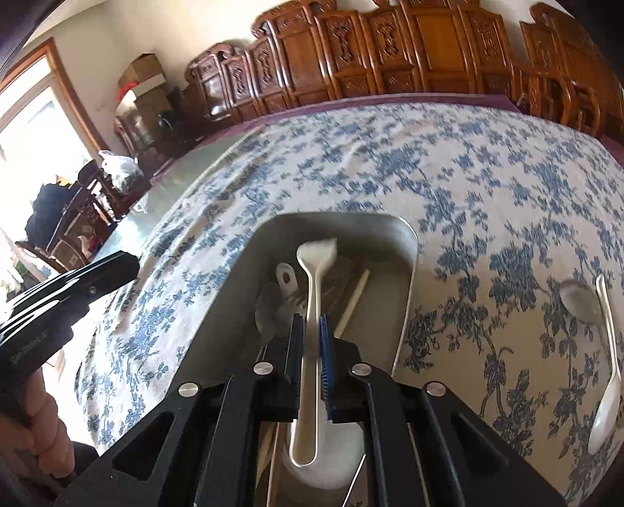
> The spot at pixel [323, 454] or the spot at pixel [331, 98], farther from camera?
the spot at pixel [331, 98]
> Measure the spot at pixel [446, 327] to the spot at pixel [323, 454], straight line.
11.7 centimeters
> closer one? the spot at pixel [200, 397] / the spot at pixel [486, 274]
the spot at pixel [200, 397]
